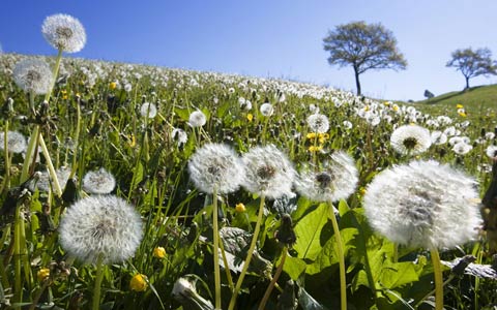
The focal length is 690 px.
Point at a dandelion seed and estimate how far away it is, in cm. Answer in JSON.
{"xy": [424, 205], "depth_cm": 31.3}
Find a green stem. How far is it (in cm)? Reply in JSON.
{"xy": [50, 166], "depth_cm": 41.4}
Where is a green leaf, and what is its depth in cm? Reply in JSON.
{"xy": [311, 233], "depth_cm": 45.2}
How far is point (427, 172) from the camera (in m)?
0.324
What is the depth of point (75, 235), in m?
0.343
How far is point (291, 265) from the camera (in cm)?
41.8
